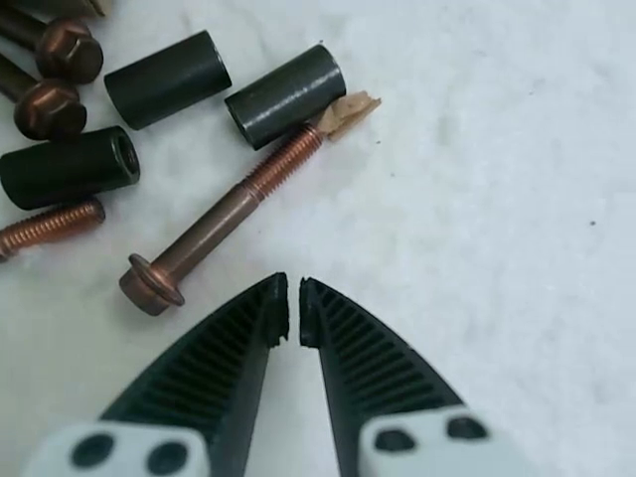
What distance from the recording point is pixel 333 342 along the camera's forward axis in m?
0.107

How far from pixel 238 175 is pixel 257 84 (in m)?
0.030

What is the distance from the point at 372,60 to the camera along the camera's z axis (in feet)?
0.513

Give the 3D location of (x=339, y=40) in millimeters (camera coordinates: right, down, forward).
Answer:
(4, -70, 157)

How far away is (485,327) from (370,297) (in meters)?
0.039

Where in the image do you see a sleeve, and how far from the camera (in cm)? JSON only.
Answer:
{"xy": [282, 93], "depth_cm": 13.6}

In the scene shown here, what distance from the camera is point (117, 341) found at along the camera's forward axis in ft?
0.466

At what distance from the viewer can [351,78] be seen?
0.156m

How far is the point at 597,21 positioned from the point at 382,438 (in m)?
0.163

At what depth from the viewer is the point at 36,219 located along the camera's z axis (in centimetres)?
13.9

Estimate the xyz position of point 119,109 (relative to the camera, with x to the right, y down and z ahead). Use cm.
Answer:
(-6.3, -3.9, 13.5)

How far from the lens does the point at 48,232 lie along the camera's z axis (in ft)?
0.458

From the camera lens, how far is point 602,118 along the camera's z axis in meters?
0.155

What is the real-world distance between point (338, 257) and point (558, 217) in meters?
0.075

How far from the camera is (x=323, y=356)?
0.108 meters
